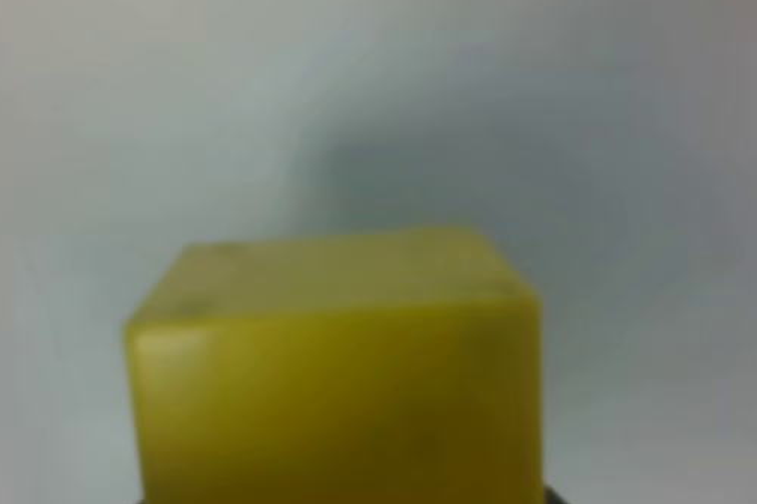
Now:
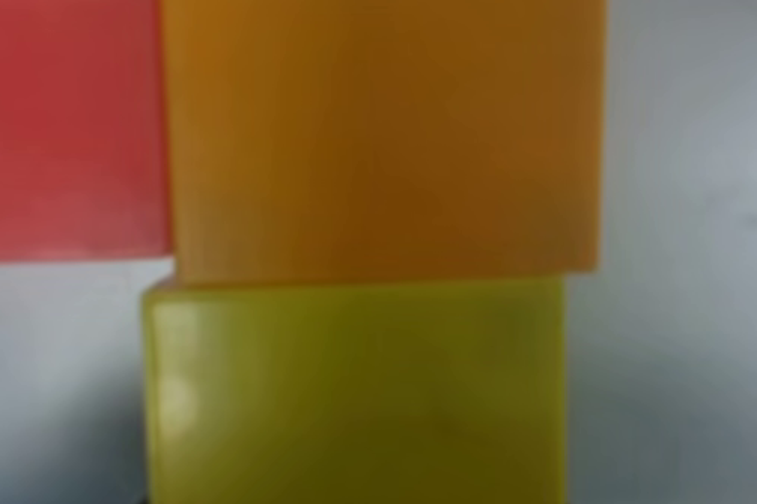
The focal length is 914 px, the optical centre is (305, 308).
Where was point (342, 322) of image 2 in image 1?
out of view
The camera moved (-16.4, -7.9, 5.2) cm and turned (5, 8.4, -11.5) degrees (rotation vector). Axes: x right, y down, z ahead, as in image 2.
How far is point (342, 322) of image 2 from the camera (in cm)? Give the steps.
In image 1: out of view, so can't triangulate
Depth by eye: about 8.3 cm
